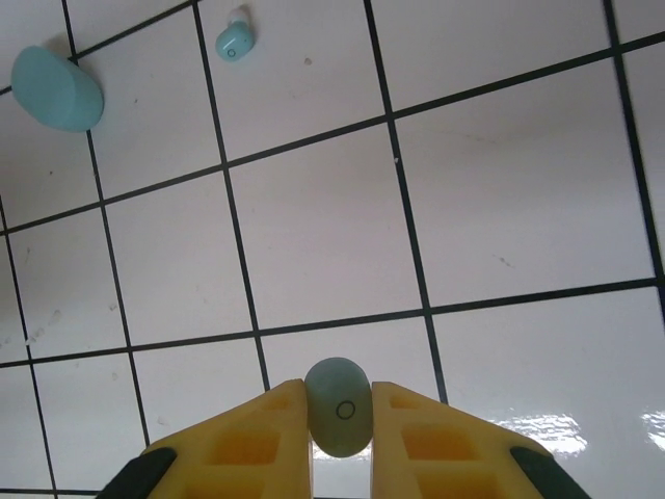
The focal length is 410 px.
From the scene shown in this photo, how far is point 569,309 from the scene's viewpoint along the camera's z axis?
0.185m

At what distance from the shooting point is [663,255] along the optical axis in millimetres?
172

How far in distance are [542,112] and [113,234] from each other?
26.2 centimetres

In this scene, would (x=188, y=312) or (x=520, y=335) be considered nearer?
(x=520, y=335)

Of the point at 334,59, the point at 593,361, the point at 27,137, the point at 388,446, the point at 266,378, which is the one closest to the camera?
the point at 388,446

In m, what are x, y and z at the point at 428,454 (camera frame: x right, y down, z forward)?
(0.017, 0.035, 0.071)

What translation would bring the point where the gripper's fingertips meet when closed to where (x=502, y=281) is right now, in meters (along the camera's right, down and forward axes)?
(0.079, -0.021, 0.101)

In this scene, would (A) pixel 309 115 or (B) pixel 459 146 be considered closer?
(B) pixel 459 146

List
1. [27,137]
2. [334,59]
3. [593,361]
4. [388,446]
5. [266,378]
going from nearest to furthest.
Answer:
1. [388,446]
2. [593,361]
3. [334,59]
4. [266,378]
5. [27,137]

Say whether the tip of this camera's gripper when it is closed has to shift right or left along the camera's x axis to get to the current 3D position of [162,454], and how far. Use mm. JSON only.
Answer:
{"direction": "left", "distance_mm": 28}

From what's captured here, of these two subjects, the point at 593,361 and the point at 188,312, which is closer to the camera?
the point at 593,361

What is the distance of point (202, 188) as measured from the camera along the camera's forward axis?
24.7 cm

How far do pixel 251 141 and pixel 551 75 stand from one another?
0.154m

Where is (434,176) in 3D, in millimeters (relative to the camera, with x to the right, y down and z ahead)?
(50, -38, 202)

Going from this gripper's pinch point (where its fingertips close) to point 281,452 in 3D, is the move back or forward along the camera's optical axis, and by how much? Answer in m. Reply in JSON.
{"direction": "back", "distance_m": 0.031}

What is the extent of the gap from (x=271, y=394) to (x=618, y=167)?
0.582 feet

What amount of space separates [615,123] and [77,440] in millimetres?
383

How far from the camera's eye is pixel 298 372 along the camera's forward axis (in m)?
0.233

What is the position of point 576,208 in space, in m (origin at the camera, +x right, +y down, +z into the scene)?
(0.109, -0.020, 0.182)

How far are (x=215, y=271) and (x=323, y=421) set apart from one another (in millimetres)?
180

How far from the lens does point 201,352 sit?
0.836 feet

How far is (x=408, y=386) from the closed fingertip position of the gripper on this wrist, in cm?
13.0

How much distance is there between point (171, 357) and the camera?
0.263 metres

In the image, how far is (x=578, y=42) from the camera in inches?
7.00

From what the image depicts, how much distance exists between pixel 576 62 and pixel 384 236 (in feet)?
0.376

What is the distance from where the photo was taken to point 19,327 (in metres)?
0.310

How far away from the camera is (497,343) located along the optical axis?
19.7cm
